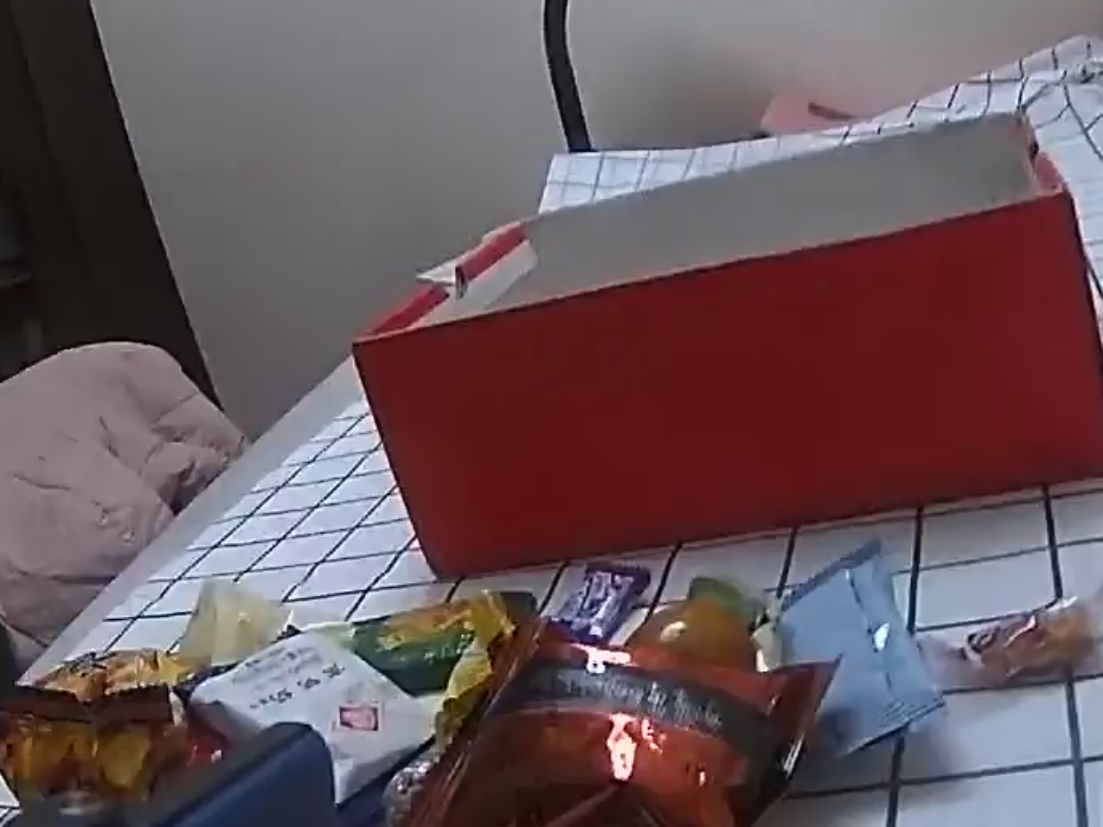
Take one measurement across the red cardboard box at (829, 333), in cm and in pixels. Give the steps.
Physical size ≈ 27.5 cm
Edge pixels: (373, 413), (1087, 288)
Size in pixels = √((1087 - 373)² + (413 - 288)²) = 725 px
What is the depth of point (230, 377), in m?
1.556
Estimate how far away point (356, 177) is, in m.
1.444
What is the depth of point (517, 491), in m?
0.466
